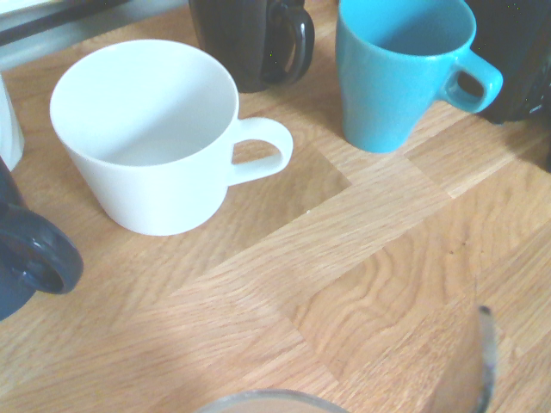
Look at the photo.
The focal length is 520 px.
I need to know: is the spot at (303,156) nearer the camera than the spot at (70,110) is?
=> no
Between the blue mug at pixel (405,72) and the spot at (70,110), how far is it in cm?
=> 19.4
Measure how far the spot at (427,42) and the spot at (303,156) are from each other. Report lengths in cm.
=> 11.2
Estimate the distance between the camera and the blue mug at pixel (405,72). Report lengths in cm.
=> 30.5
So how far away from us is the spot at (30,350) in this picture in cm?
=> 28.6
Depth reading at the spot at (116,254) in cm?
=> 32.2
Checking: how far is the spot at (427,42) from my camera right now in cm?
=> 35.0
